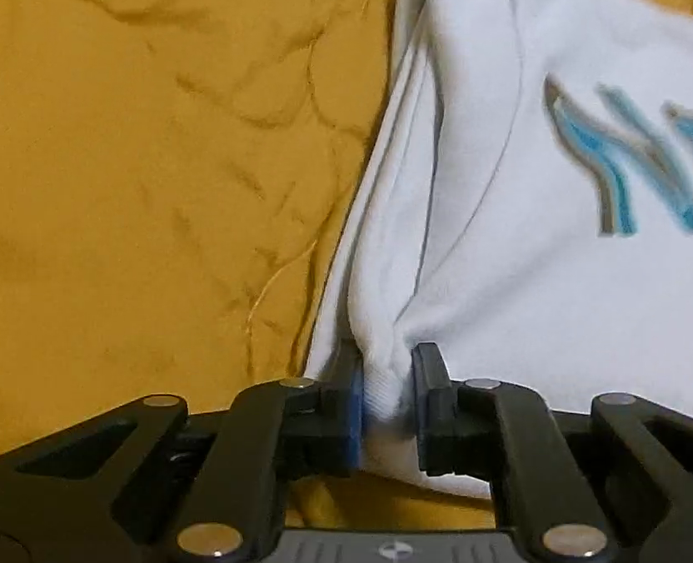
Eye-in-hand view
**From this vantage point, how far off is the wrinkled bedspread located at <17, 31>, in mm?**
156 mm

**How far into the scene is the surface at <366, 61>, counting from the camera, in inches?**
9.1 in

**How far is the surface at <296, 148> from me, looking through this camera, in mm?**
192 mm

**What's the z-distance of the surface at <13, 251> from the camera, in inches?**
5.0 in

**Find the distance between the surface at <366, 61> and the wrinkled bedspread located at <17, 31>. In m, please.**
0.132 m

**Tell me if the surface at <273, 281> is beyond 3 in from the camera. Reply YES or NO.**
YES

